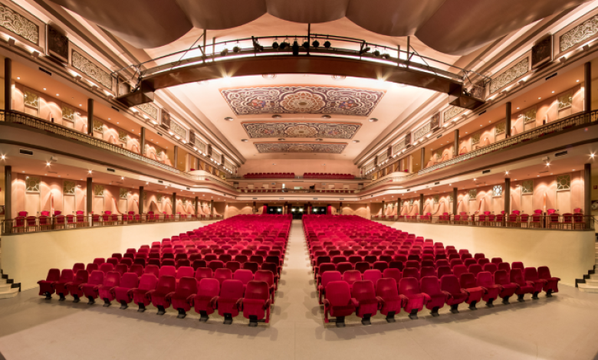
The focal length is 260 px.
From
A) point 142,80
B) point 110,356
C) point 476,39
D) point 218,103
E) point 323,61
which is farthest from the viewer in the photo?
point 218,103

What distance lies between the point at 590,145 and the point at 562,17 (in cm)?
445

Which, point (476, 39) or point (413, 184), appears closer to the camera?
point (476, 39)

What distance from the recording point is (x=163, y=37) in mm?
5789

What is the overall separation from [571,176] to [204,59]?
50.6 feet

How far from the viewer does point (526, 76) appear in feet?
34.4

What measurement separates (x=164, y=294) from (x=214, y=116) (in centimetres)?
1680

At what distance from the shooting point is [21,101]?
34.8 ft

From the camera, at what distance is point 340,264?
611 cm

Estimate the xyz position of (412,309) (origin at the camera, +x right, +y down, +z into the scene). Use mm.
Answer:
(2052, 2344, 4742)

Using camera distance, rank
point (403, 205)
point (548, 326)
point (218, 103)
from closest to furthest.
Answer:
point (548, 326), point (218, 103), point (403, 205)

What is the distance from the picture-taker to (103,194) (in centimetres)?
1584

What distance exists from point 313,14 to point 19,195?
1419cm

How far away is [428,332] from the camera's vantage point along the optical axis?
4270 millimetres

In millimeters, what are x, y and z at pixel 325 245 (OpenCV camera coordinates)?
(953, 2363, 9422)

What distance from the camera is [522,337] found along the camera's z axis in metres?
4.14

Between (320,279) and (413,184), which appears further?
(413,184)

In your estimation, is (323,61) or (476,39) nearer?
(476,39)

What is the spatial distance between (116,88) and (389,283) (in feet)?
46.6

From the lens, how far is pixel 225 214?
3503 cm

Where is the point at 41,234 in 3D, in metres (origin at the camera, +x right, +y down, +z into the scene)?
(-8.11, 1.73, 8.24)

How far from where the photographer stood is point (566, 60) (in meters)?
8.96

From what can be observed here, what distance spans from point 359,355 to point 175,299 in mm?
3320
